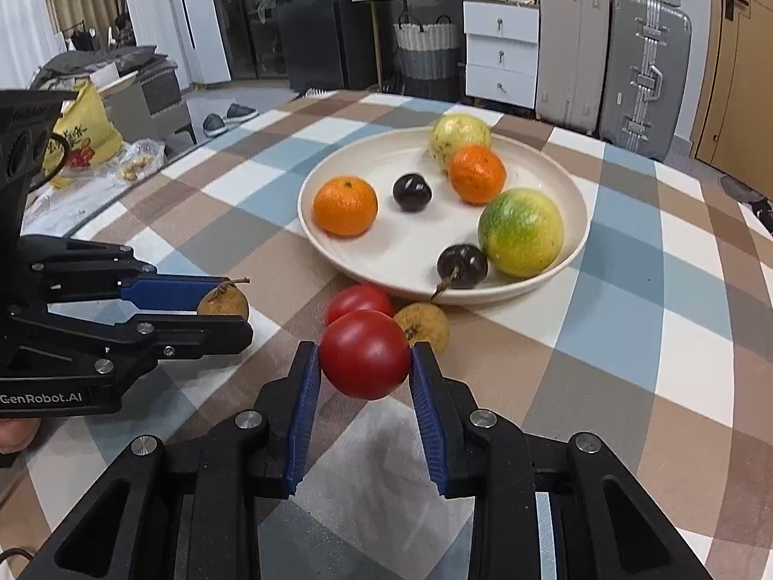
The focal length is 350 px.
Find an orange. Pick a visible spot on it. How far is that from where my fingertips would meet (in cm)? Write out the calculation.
Where the fingertips would meet: pixel (366, 364), depth ≈ 12.9 cm
Orange: pixel (345, 207), depth ≈ 23.4 cm
Ahead = object depth - fingertip depth = 23.4 - 12.9 = 10.5 cm
Right of the fingertips ≈ -1.3 cm
Down from the fingertips ≈ -7.6 cm
Total distance = sqrt(ahead^2 + right^2 + down^2) = sqrt(10.5^2 + (-1.3)^2 + (-7.6)^2) = 13.0 cm
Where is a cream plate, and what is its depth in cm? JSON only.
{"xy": [396, 256], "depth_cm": 23.6}
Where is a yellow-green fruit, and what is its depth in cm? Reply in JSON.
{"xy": [521, 228], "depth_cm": 18.2}
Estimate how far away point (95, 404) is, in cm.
7.6
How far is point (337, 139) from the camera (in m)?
0.405
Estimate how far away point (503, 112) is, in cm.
165.6
